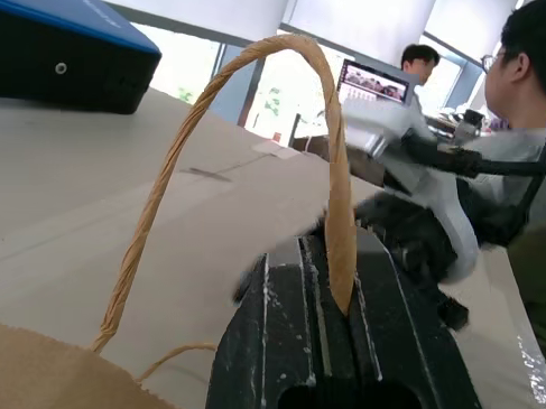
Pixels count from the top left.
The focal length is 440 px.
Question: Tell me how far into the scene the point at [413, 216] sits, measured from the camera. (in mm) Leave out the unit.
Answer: 233

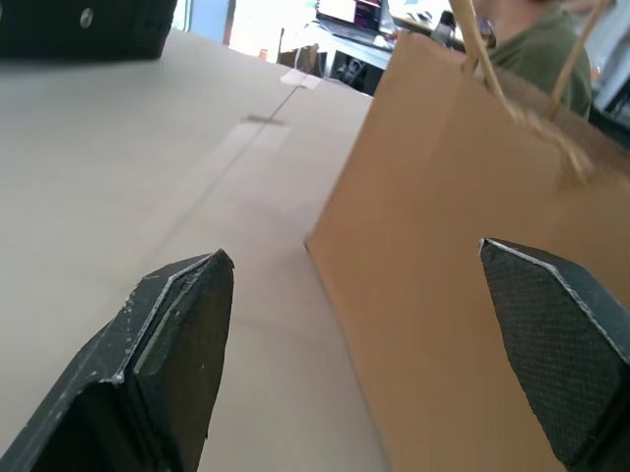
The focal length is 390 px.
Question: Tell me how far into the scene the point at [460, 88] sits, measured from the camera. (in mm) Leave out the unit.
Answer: 161

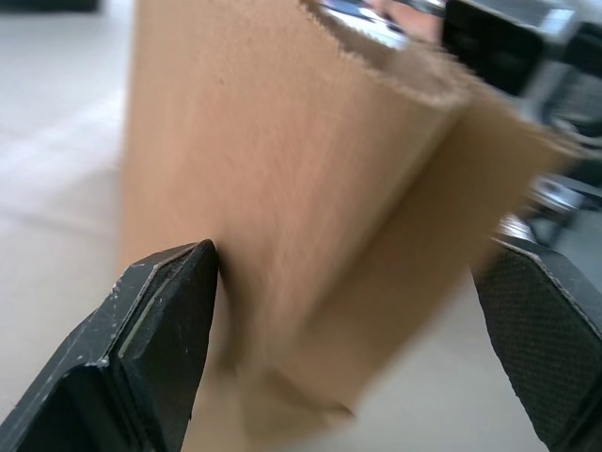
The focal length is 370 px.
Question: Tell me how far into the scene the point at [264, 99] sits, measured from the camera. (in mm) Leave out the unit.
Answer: 74

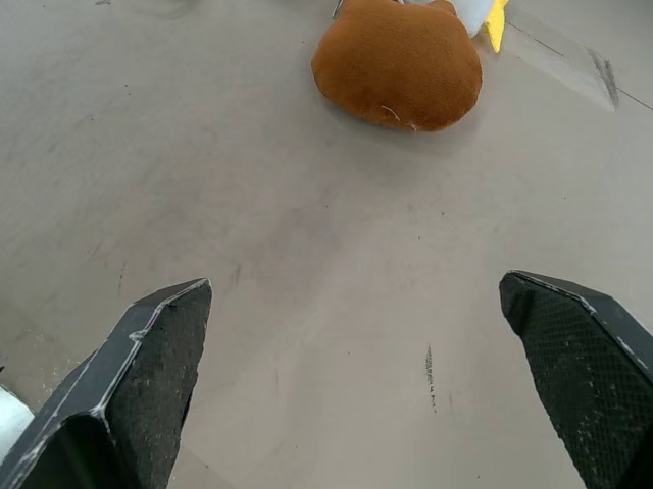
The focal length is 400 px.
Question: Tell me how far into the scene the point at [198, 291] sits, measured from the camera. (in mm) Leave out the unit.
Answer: 91

